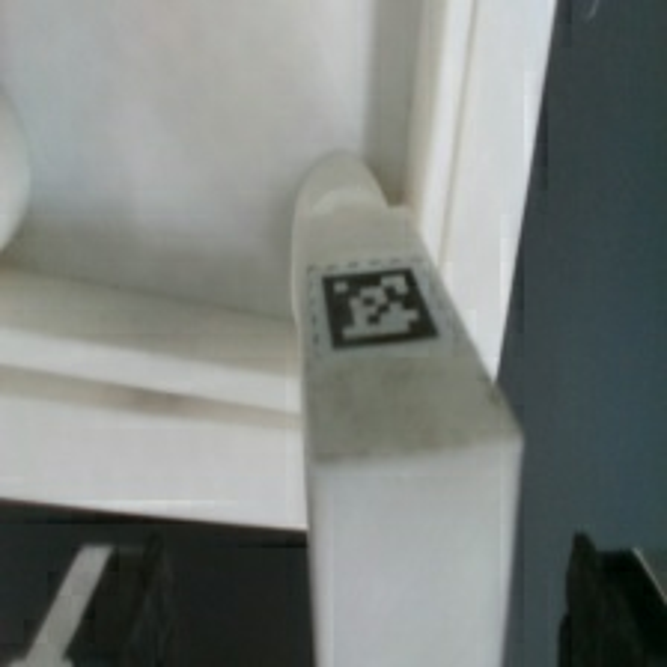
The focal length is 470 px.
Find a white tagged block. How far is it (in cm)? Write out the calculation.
Position in the image: (415, 454)
Edges: (305, 417), (504, 405)
Span in pixels = √((504 - 305)² + (417 - 405)²) = 199 px
Actual span ≈ 3.0 cm
Distance from the camera = focal length · actual span / span in pixels = 470 · 3.0 / 199 = 7.1 cm
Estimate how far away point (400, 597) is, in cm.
7.0
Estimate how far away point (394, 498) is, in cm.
6.7
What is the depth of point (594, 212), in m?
0.166
